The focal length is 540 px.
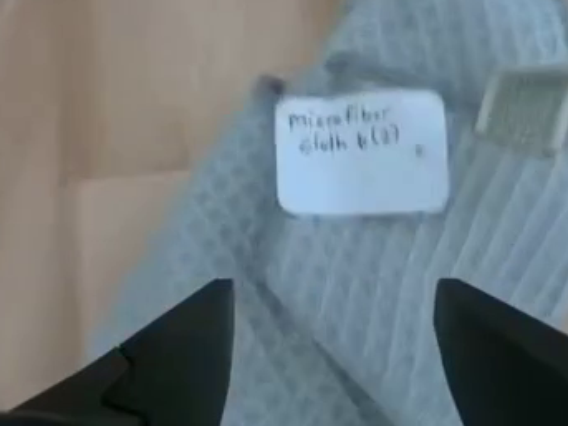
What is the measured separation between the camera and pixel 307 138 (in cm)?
15.8

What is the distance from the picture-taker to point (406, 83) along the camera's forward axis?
0.16 meters

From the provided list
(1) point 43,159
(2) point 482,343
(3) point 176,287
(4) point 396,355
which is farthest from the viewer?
(1) point 43,159

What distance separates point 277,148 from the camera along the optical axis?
0.16 m

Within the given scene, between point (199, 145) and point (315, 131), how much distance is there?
0.173 feet

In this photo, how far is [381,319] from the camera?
0.15 m

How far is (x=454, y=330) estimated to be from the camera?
9.7 cm

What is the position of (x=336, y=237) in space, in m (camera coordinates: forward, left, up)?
(0.154, -0.015, -0.007)

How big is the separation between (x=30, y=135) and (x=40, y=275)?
0.05 meters

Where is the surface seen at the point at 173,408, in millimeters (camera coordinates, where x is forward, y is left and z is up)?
(67, 14, -24)

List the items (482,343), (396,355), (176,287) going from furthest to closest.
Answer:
(176,287) > (396,355) > (482,343)

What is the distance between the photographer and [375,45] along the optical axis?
0.546ft

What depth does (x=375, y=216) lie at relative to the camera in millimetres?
155

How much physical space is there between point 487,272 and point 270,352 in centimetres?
6.8

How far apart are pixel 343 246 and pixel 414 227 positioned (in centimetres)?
2.1

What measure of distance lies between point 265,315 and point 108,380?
3.79 inches

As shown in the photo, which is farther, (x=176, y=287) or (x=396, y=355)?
(x=176, y=287)

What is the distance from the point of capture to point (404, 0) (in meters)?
0.17

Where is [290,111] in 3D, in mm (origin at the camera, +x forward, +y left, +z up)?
(160, -2, 30)

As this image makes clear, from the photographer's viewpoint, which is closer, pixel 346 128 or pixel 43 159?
pixel 346 128

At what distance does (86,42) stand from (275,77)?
0.07 m

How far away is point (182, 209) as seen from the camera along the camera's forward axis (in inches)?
6.80

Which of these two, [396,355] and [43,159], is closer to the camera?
[396,355]
